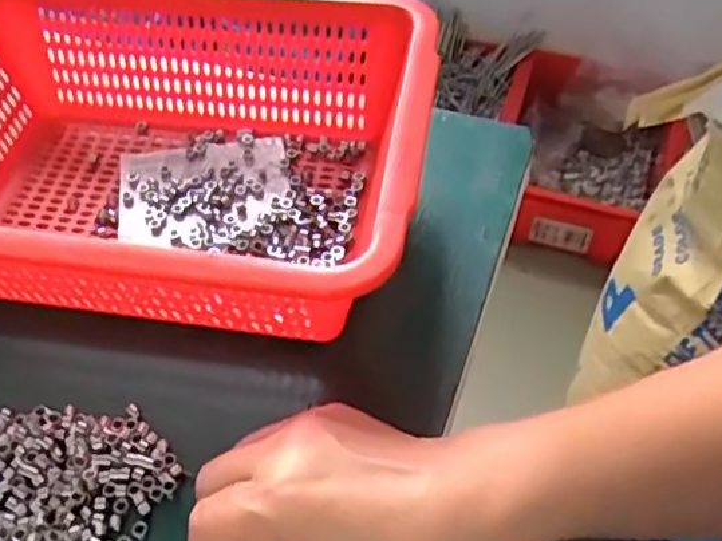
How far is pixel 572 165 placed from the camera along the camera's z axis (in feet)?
5.472

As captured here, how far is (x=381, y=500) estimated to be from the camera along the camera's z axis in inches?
11.94

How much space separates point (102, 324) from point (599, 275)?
123.4 centimetres

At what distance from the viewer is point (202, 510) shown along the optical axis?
322 millimetres

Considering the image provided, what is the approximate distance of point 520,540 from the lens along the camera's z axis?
0.316 metres

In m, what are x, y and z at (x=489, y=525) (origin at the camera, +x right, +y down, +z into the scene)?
(0.050, 0.099, 0.309)

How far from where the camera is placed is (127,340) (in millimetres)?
425

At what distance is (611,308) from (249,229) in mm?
819

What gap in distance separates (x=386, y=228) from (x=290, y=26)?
7.71 inches

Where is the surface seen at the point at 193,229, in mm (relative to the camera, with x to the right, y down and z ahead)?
(-103, -25, 476)

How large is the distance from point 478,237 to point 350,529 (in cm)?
23.3

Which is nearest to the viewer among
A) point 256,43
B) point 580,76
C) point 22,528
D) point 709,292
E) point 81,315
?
point 22,528

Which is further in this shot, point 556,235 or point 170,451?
point 556,235

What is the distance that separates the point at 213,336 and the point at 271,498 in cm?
14.1

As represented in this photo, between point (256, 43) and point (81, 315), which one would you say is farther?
point (256, 43)

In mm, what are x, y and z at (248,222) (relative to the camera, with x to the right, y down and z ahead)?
(-69, -29, 480)

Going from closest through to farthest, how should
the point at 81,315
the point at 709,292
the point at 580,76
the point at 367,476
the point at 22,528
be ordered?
1. the point at 367,476
2. the point at 22,528
3. the point at 81,315
4. the point at 709,292
5. the point at 580,76

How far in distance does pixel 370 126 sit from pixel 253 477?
0.281 m

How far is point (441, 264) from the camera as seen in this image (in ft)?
1.521

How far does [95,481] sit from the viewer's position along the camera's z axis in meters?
0.375

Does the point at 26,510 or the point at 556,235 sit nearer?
the point at 26,510

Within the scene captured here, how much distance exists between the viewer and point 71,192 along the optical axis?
1.661 feet

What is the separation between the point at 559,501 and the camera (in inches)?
12.58
